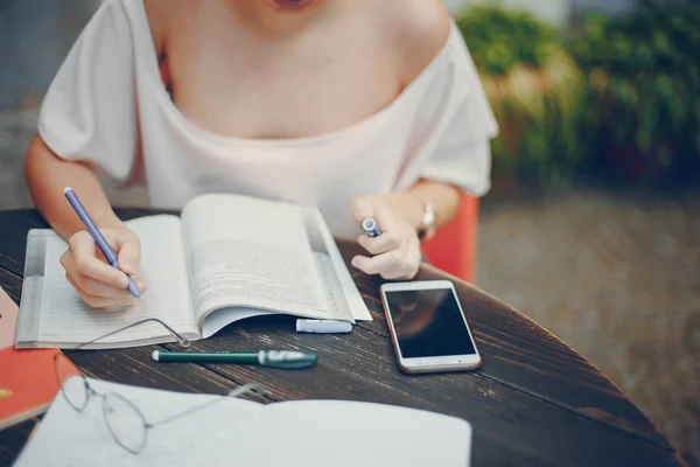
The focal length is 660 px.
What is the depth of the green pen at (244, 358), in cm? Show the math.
Edge pixels: (152, 359), (318, 359)
Actual size parallel to the image plane ≈ 18.6 cm
Size in pixels = 318 - 152 = 166 px
Depth = focal length · actual size / size in pixels = 660 · 18.6 / 166 = 74.0 cm
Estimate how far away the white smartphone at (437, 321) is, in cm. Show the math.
Edge pixels: (381, 286), (480, 364)
Actual size parallel to the image plane ≈ 15.7 cm
Size in pixels = √((480 - 381)² + (364 - 286)²) = 126 px
Depth = focal length · actual size / size in pixels = 660 · 15.7 / 126 = 82.2 cm
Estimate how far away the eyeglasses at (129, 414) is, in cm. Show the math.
Edge pixels: (55, 357), (263, 394)
Actual size parallel to the image plane ≈ 21.7 cm
Size in pixels = √((263 - 55)² + (394 - 357)²) = 211 px
Depth = focal length · actual size / size in pixels = 660 · 21.7 / 211 = 67.9 cm
